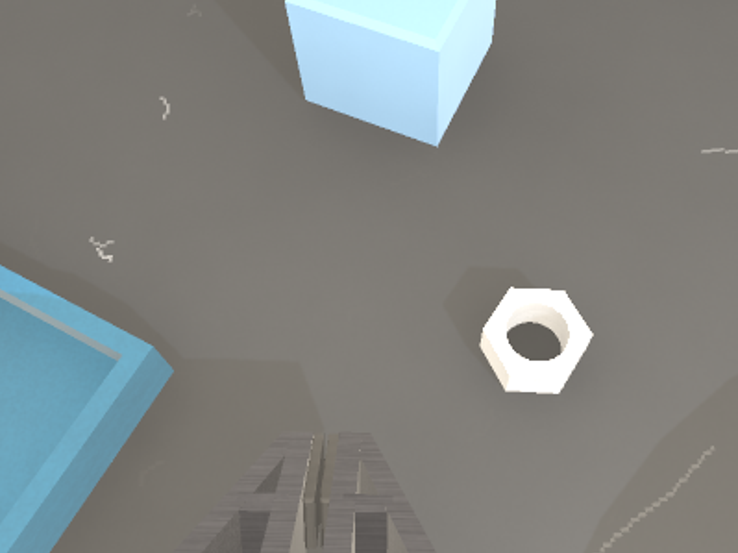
> What's the camera depth reading for the nut located at (546, 315)? Use millimeters.
Maybe 137 millimeters.
> Kindly provide the distance between the cube located at (396, 24) and the nut located at (546, 315). Use millimeters.
Roughly 57 millimeters in a straight line.
> How far from the camera would you say the point at (428, 361) is? Use millimeters.
The depth is 139 millimeters.
> Tell me whether the point at (45, 86) is closer to the camera than the point at (509, 365).
no
> In the actual world, the point at (45, 86) is how far from the point at (428, 361)? Use millimeters.
My estimate is 105 millimeters.
